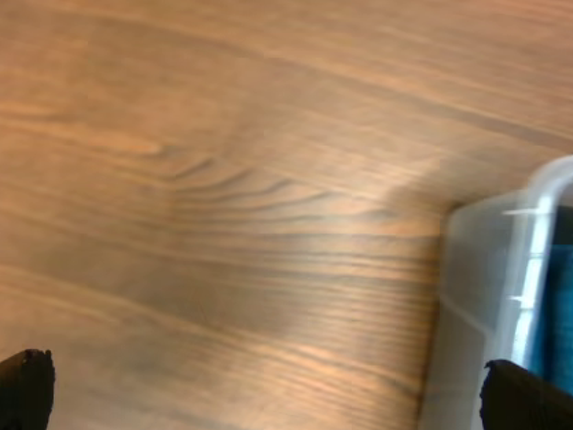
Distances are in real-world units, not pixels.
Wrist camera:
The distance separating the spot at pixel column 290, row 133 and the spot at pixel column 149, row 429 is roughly 251 mm.
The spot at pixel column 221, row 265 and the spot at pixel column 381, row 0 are 241 mm apart.
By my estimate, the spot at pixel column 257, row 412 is 339 mm from the camera.
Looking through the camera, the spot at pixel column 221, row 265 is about 339 mm away.
